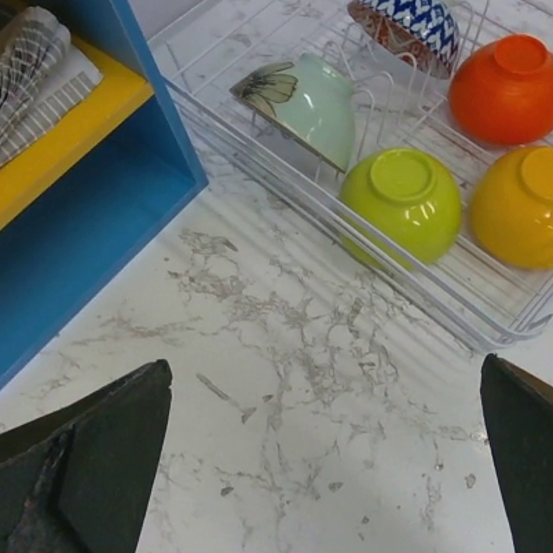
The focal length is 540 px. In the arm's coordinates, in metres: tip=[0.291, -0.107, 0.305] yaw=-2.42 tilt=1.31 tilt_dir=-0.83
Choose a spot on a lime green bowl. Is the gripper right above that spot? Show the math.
Lime green bowl: pixel (402, 191)
Going straight down, the gripper lands at: (367, 488)
Offset right in the picture ≈ 0.038 m
Offset up in the picture ≈ 0.211 m
Picture right, in the arm's axes = (cos(yaw), sin(yaw)) = (cos(-2.42), sin(-2.42)) = (-0.751, -0.661)
Picture up, in the arm's axes = (-sin(yaw), cos(yaw)) = (0.661, -0.751)
Move = offset right × picture right + offset up × picture up = 0.038 × (-0.751, -0.661) + 0.211 × (0.661, -0.751) = (0.111, -0.184) m
Target = tip + move = (0.291, -0.107) + (0.111, -0.184) = (0.402, -0.291) m
Length of the move = √(0.111² + (-0.184)²) = 0.215 m
Lined up (within 0.02 m)? 0.215 ≥ 0.02, so no
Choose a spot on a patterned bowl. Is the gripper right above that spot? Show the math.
Patterned bowl: pixel (396, 10)
Going straight down, the gripper lands at: (367, 488)
Offset right in the picture ≈ 0.043 m
Offset up in the picture ≈ 0.370 m
Picture right, in the arm's axes = (cos(yaw), sin(yaw)) = (cos(-2.42), sin(-2.42)) = (-0.751, -0.661)
Picture up, in the arm's axes = (-sin(yaw), cos(yaw)) = (0.661, -0.751)
Move = offset right × picture right + offset up × picture up = 0.043 × (-0.751, -0.661) + 0.370 × (0.661, -0.751) = (0.212, -0.306) m
Target = tip + move = (0.291, -0.107) + (0.212, -0.306) = (0.503, -0.413) m
Length of the move = √(0.212² + (-0.306)²) = 0.372 m
Lined up (within 0.02 m)? 0.372 ≥ 0.02, so no
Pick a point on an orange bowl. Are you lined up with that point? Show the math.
Orange bowl: pixel (509, 88)
Going straight down, the gripper lands at: (367, 488)
Offset right in the picture ≈ 0.140 m
Offset up in the picture ≈ 0.326 m
Picture right, in the arm's axes = (cos(yaw), sin(yaw)) = (cos(-2.42), sin(-2.42)) = (-0.751, -0.661)
Picture up, in the arm's axes = (-sin(yaw), cos(yaw)) = (0.661, -0.751)
Move = offset right × picture right + offset up × picture up = 0.140 × (-0.751, -0.661) + 0.326 × (0.661, -0.751) = (0.110, -0.337) m
Target = tip + move = (0.291, -0.107) + (0.110, -0.337) = (0.401, -0.444) m
Length of the move = √(0.110² + (-0.337)²) = 0.354 m
Lined up (within 0.02 m)? 0.354 ≥ 0.02, so no
